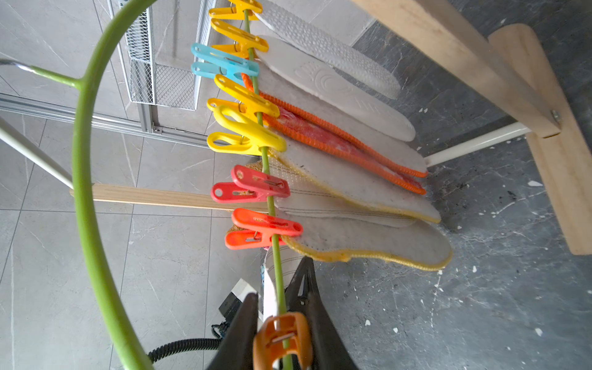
teleop check: sideways distance from claw to the orange clip at <281, 339>? Reply in plain English.
I'd say 2 mm to the left.
camera to the orange clip at <281, 339> distance pls
Reply in plain English.
It's 80 mm away.
